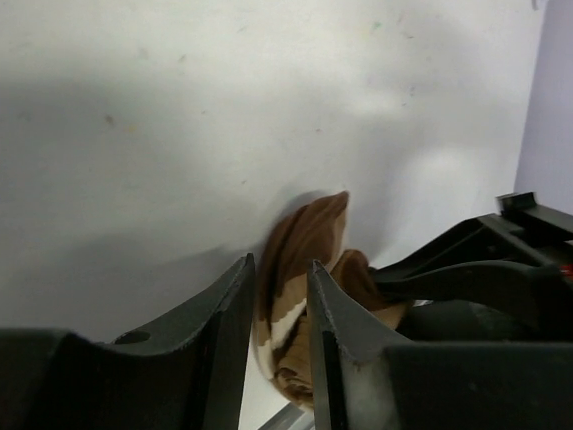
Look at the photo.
Is point (185, 251) in excess of 3 inches from the lens? Yes or no? yes
Let me know the depth of point (48, 37). Round it. 4 inches
Give me the depth of point (112, 142). Round it. 5 inches
Which is further into the scene, point (180, 177) or point (28, 133)? point (180, 177)
Of point (77, 159) and point (351, 77), which is a longer way from the camera? point (351, 77)
how far is point (28, 133) from point (180, 177) in real life
Round it. 2 inches
